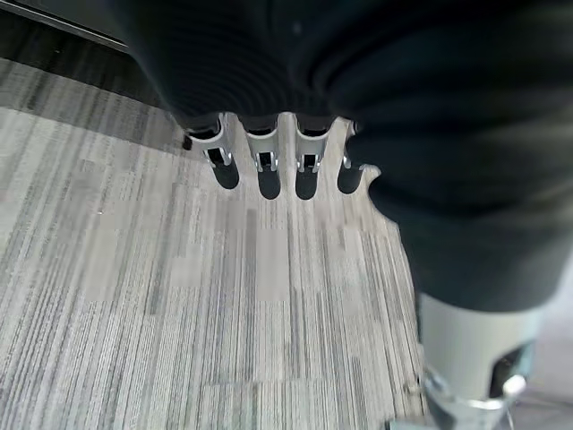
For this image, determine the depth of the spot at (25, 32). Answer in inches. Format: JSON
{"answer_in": 24.4}
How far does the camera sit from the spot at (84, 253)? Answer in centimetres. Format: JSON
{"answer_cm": 53.3}
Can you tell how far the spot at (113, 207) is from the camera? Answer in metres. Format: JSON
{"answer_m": 0.584}
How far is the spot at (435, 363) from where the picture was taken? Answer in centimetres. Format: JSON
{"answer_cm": 11.3}
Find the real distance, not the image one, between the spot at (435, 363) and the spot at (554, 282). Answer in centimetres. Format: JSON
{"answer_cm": 5.9}
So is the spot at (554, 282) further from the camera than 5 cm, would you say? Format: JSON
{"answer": true}
